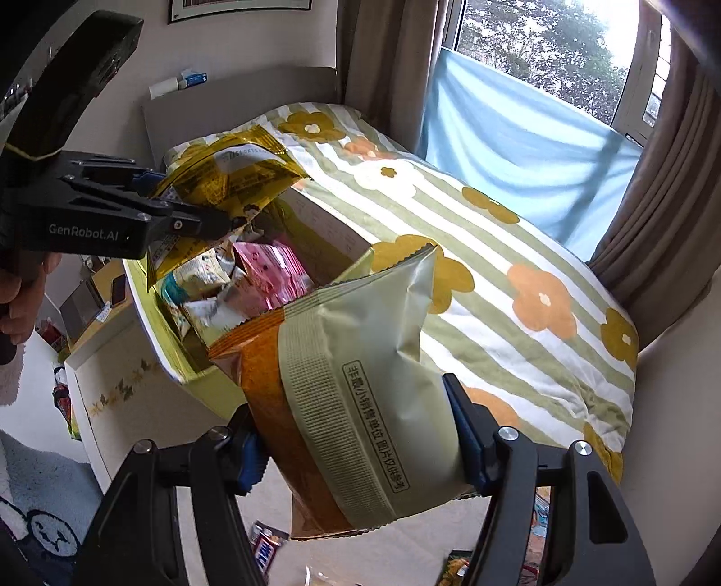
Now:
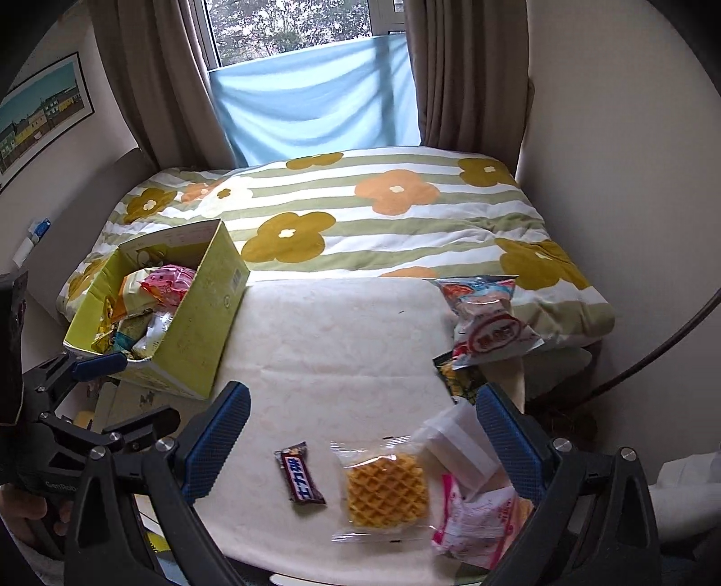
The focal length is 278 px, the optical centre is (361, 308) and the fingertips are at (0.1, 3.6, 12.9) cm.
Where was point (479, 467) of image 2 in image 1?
out of view
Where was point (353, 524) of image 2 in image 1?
out of view
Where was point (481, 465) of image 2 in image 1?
out of view
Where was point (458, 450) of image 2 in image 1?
out of view
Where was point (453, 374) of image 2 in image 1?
[454, 571]
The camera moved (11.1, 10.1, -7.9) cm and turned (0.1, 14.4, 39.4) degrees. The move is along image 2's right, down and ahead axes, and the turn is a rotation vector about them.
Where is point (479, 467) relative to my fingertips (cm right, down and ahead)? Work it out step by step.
Same point in image 1: out of view, so can't triangulate
Estimated depth ≈ 22.1 cm
Right of the camera ≈ 11.6 cm
Down from the camera ≈ 15.6 cm
Offset = (right, down, depth) - fingertips = (11.6, 15.6, 22.1) - (0.1, 3.6, 12.9) = (11.5, 12.0, 9.2) cm
Between the fingers? no
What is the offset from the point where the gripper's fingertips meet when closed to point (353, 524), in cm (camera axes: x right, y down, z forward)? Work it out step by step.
Same point in image 1: out of view, so can't triangulate
Estimated depth ≈ 21.2 cm
Right of the camera ≈ -0.7 cm
Down from the camera ≈ 21.2 cm
Offset = (right, down, depth) - fingertips = (-0.7, 21.2, 21.2) - (0.1, 3.6, 12.9) = (-0.8, 17.6, 8.3) cm
Between the fingers? no
